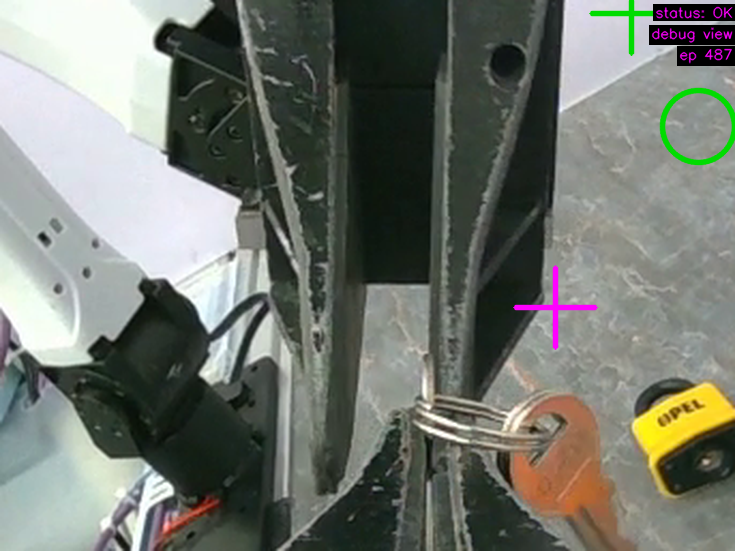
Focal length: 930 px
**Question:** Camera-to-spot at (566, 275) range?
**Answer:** 57.7 cm

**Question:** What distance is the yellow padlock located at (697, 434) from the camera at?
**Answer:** 39.2 cm

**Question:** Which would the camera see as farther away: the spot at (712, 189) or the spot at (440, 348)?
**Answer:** the spot at (712, 189)

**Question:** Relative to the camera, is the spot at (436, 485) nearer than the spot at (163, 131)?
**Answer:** yes

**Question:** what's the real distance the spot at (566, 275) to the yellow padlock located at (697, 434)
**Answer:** 19.8 cm

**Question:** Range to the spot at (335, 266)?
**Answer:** 17.4 cm

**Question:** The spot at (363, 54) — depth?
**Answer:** 19.2 cm

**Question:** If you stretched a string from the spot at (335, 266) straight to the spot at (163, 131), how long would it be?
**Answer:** 18.9 cm

